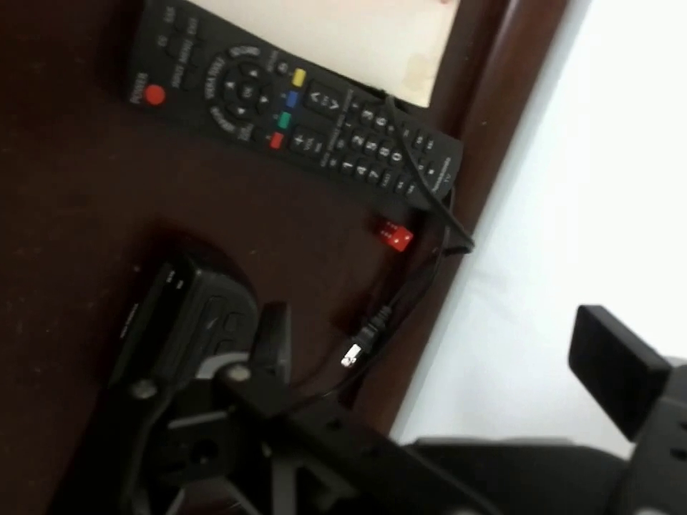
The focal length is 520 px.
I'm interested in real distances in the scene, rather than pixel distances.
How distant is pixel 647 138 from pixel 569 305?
122 millimetres

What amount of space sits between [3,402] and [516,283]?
337mm

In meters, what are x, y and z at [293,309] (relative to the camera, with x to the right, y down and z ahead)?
(-0.034, 0.035, 0.350)

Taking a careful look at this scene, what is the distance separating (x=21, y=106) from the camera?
21.5 centimetres

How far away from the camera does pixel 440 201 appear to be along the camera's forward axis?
0.347 metres

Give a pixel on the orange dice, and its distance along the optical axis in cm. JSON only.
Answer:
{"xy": [396, 235], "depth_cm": 37.0}

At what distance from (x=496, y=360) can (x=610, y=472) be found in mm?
331

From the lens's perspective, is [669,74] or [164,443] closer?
[164,443]

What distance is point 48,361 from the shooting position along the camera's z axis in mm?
266

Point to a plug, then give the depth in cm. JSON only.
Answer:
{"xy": [363, 342], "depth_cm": 38.0}

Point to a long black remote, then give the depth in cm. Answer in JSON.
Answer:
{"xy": [311, 118], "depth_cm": 27.2}

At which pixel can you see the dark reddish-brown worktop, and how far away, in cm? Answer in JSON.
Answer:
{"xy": [48, 194], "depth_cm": 23.5}

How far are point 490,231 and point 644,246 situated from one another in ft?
0.345

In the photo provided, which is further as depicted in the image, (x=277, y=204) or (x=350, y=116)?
(x=277, y=204)

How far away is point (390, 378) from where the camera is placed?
408 mm

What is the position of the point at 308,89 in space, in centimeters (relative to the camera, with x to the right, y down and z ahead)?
(-1.8, -8.4, 26.3)

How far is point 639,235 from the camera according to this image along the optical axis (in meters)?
0.349

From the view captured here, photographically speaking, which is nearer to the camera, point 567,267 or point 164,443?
point 164,443

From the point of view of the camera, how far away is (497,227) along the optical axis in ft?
1.347

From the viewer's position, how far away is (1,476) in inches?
10.88

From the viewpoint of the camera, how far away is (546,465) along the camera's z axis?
3.56 inches
